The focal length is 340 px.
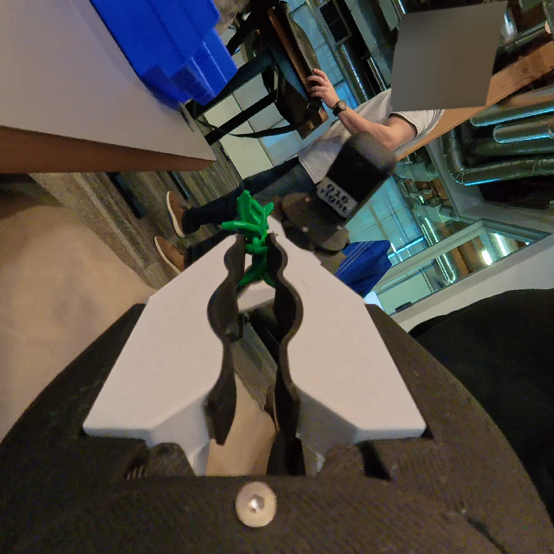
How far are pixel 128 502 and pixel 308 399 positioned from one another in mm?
36

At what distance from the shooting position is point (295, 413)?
0.073 m

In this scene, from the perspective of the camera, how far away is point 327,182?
31.9 cm

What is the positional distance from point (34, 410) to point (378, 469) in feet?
0.214

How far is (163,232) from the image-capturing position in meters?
1.970

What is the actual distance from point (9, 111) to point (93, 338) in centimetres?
12.4

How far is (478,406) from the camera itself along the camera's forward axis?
71 mm

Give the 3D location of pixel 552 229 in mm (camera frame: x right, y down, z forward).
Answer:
(2263, -394, 2969)

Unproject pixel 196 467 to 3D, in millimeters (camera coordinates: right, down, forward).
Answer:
(-20, 45, 81)

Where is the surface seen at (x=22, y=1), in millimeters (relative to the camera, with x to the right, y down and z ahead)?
(-145, -156, 185)

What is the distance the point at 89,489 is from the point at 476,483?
0.206ft

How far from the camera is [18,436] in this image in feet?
0.200

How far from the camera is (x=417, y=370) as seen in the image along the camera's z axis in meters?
0.078

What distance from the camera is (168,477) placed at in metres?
0.054

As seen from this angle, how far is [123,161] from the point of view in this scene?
0.241 meters

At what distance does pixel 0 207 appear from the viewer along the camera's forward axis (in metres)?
0.196
